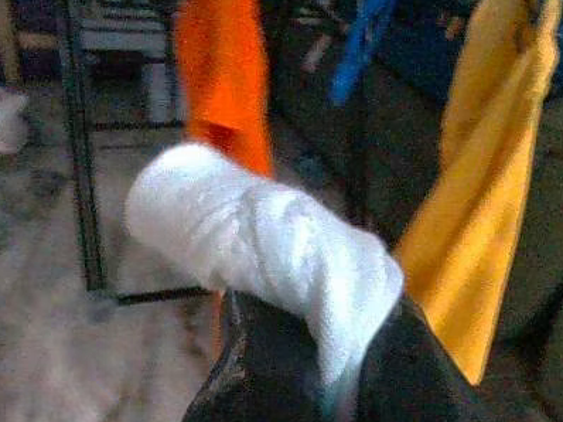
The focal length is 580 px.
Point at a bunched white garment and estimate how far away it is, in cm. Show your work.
Position in the image: (251, 231)
Edges: (235, 290), (307, 194)
Size in pixels = √((307 − 235)² + (290 − 194)²) = 120 px
True size ≈ 1.6 cm
Distance from the camera = focal length × true size ÷ size in pixels = 580 × 1.6 ÷ 120 = 7.7 cm
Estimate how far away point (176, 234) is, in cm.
8.3
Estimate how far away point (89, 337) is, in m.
1.110
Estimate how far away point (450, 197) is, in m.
0.703
